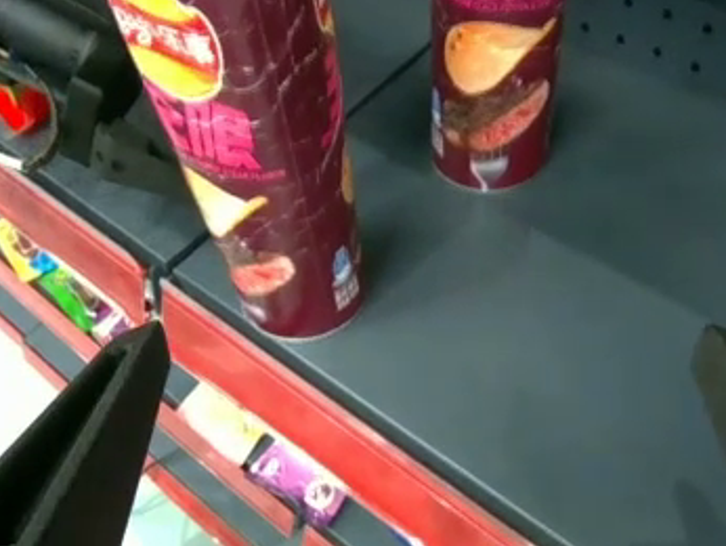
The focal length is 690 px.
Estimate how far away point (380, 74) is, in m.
0.450
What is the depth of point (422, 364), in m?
0.333
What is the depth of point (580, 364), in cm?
32.6
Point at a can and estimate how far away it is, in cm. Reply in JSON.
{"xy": [236, 57], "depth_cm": 20.7}
